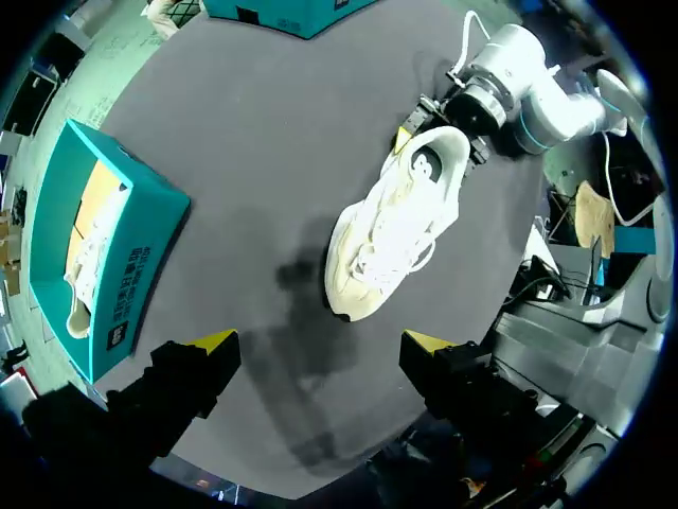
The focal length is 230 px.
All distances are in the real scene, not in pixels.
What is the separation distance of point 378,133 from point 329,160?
0.309ft

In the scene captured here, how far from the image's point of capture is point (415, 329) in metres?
0.350

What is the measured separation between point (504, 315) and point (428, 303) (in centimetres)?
54.0

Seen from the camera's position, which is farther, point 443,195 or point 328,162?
point 328,162

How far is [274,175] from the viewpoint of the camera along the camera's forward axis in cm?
30.1

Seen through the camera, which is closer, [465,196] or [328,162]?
[328,162]

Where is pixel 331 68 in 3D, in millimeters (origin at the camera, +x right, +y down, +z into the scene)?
(1, -321, 291)

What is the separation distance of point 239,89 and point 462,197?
42.6 cm

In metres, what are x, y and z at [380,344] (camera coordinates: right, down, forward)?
(0.083, 0.149, 0.345)

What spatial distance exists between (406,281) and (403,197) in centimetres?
15.2

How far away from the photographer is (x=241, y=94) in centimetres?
27.8

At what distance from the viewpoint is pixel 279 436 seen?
346 mm

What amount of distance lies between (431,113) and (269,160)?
0.250 meters

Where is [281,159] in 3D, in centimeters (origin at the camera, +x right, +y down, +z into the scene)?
(-7.1, -13.6, 30.0)

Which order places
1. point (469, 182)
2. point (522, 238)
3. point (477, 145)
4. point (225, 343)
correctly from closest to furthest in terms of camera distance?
1. point (225, 343)
2. point (477, 145)
3. point (469, 182)
4. point (522, 238)

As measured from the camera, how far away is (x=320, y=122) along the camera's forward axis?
0.986 feet

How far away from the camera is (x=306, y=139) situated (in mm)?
301

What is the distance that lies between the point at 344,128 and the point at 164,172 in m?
0.300

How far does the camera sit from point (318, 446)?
35.9 centimetres

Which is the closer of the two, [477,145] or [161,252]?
[477,145]

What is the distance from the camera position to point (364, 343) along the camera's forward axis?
34.1 centimetres

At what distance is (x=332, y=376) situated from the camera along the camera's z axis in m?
0.341

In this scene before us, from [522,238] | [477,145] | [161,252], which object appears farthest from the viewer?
[522,238]
